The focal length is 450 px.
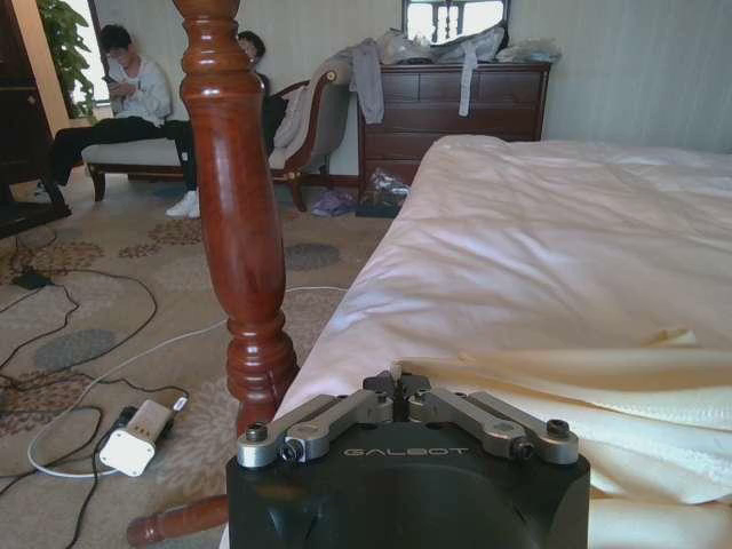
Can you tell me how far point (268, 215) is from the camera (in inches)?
21.75

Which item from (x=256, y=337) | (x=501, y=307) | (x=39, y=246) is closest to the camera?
(x=501, y=307)

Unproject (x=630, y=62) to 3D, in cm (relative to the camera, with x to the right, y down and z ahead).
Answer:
(173.3, -143.6, 295.1)

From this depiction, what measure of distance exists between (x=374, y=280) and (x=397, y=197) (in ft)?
8.143

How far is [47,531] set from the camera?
0.923 metres

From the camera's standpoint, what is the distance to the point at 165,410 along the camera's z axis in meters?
1.147

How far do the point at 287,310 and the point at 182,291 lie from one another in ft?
1.632

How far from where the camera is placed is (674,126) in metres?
3.046

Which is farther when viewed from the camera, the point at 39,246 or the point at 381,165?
the point at 381,165

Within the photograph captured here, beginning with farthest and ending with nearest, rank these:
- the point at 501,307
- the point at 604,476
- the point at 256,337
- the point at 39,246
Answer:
the point at 39,246, the point at 256,337, the point at 501,307, the point at 604,476

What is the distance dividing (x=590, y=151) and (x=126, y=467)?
1471mm

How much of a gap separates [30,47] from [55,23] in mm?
616

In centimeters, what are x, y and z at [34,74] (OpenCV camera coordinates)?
(-290.0, -178.7, 389.9)

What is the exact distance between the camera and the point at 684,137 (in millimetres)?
3060

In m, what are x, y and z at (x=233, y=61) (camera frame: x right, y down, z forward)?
(-0.142, -0.231, 0.474)

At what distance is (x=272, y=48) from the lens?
3.340 meters

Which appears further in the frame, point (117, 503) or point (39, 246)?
point (39, 246)

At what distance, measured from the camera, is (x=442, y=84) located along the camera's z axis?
2768mm

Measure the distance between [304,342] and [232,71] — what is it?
117.0cm

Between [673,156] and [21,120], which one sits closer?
[673,156]

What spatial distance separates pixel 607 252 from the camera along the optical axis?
55.2 centimetres

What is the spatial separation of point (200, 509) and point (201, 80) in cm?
75.9

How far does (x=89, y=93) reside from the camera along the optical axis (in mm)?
4793
